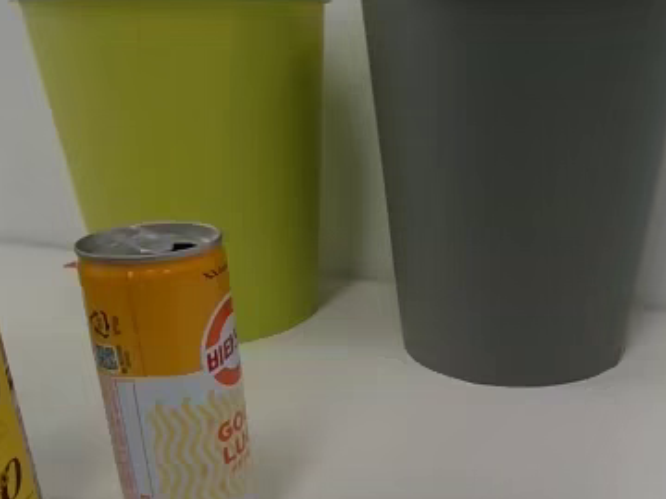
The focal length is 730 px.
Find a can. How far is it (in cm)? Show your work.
Location: (171, 392)
Endpoints: (105, 407), (241, 381)
Size in the image = sqrt((241 - 105)**2 + (407 - 381)**2) = 138 px
Actual size ~ 5.1 cm
Distance = focal length * actual size / size in the image = 730 * 5.1 / 138 = 27.0 cm
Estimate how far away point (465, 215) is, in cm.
41.7
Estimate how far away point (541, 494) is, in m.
0.350
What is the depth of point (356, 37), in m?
0.575
